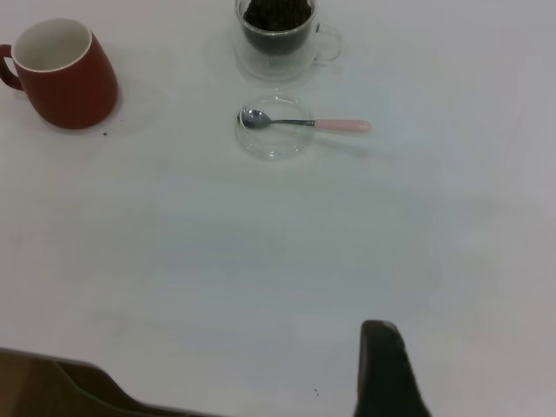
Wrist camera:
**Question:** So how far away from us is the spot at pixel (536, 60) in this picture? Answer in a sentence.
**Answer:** By my estimate, the spot at pixel (536, 60) is 61.2 centimetres from the camera.

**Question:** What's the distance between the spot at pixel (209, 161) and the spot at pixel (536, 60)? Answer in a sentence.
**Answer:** Measured point to point, the spot at pixel (209, 161) and the spot at pixel (536, 60) are 39.2 centimetres apart.

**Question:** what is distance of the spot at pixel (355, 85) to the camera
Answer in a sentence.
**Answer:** The estimated depth of the spot at pixel (355, 85) from the camera is 59.6 centimetres.

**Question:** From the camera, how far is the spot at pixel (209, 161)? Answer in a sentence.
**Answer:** Looking through the camera, the spot at pixel (209, 161) is about 55.0 centimetres away.

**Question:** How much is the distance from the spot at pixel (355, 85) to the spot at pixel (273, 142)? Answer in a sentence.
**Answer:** Measured point to point, the spot at pixel (355, 85) and the spot at pixel (273, 142) are 12.1 centimetres apart.

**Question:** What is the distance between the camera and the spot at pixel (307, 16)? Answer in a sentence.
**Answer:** In this image, the depth of the spot at pixel (307, 16) is roughly 56.7 centimetres.

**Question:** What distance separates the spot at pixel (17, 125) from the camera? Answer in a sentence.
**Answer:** The spot at pixel (17, 125) is at a depth of 57.2 centimetres.

